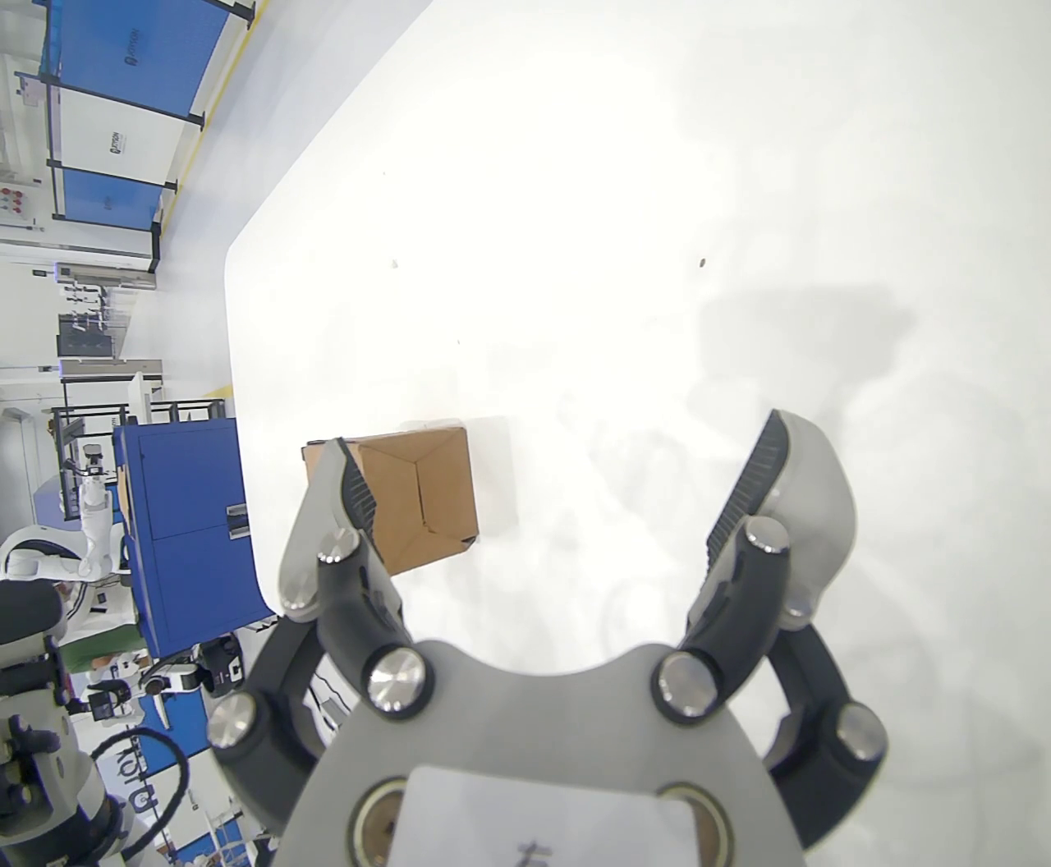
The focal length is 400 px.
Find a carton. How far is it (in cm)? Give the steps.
Pixel: (427, 493)
Edge pixels: (404, 432), (439, 558)
Size in pixels = sqrt((439 - 404)**2 + (558 - 432)**2) = 131 px
Physical size ~ 8.8 cm
Depth = focal length * physical size / size in pixels = 400 * 8.8 / 131 = 26.9 cm
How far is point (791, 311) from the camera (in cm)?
16.0
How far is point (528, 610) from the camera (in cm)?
26.0
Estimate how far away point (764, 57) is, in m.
0.157
